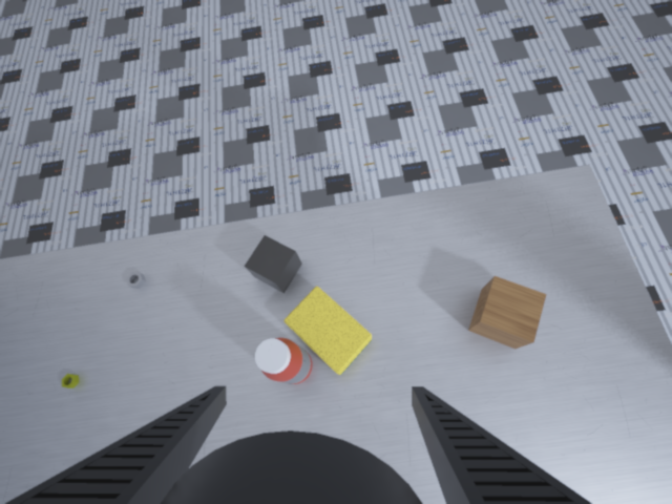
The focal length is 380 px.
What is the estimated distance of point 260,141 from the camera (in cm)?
155.5

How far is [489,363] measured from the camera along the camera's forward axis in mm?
428

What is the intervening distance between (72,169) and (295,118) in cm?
96.7

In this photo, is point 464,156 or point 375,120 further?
point 375,120

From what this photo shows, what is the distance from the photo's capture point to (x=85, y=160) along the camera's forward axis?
1605 millimetres

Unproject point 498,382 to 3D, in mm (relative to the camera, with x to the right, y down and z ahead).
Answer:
(181, 146, 420)

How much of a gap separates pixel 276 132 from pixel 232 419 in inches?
52.36

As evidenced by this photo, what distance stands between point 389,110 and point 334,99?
24.0 centimetres

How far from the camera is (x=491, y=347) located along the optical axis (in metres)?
0.435

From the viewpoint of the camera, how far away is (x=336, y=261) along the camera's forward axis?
0.490 meters

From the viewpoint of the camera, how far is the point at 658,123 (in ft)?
4.638

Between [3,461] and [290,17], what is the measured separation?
1.944 m

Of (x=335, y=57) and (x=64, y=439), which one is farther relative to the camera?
(x=335, y=57)

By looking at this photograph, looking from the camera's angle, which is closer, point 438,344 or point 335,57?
point 438,344

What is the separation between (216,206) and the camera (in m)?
1.461

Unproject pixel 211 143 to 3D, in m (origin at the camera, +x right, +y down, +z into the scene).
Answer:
(-0.520, -0.455, 1.575)

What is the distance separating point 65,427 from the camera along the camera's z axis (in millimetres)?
446

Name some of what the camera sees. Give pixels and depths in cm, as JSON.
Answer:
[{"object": "nut", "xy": [138, 282], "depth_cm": 49.4}, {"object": "sponge", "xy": [328, 330], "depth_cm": 43.1}, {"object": "cube", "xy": [507, 313], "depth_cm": 39.4}, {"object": "block", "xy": [273, 264], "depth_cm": 44.8}, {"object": "bottle", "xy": [284, 360], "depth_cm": 34.1}]
